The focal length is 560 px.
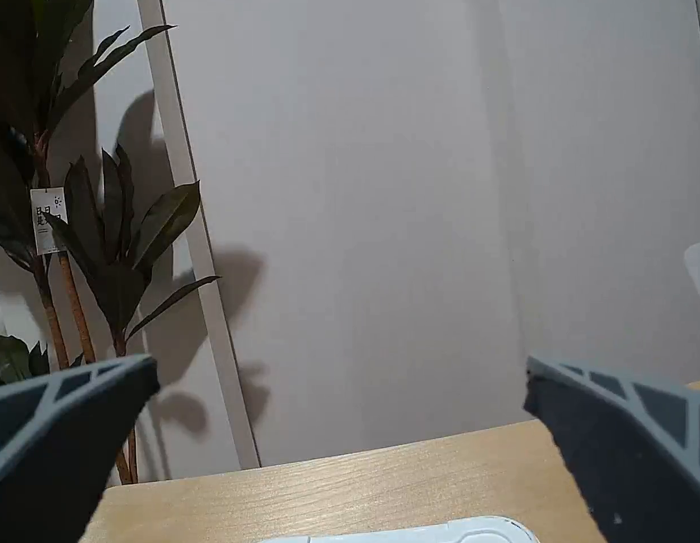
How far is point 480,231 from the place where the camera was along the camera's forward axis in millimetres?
1491

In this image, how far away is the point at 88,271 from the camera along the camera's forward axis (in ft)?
3.56

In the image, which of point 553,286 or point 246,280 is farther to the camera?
point 246,280

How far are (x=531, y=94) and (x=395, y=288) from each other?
24.25 inches

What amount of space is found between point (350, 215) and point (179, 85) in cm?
56.9

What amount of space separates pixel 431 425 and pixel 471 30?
109.9 cm

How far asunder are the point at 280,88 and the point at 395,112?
1.014 feet

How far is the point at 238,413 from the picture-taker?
1.49 m

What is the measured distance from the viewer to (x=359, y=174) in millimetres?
1453

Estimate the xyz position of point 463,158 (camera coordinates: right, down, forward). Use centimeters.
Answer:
(30.5, -29.7, 145.0)

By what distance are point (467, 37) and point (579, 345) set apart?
84.9 cm

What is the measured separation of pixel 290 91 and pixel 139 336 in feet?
2.37

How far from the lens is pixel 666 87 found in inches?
49.39

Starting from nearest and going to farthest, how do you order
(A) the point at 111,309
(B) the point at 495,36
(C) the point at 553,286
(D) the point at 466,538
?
(D) the point at 466,538 < (A) the point at 111,309 < (B) the point at 495,36 < (C) the point at 553,286

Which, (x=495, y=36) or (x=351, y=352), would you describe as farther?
(x=351, y=352)

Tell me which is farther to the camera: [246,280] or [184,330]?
[246,280]

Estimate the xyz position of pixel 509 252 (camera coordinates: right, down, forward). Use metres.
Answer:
(0.436, -0.047, 1.494)

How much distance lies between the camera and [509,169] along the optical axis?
4.519ft

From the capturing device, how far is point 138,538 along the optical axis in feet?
1.44

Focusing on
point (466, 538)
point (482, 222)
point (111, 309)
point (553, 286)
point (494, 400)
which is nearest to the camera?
point (466, 538)

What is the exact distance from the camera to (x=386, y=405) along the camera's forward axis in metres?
1.59

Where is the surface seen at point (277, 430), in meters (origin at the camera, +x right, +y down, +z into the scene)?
(-0.206, 0.458, 1.603)

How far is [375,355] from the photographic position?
5.118ft
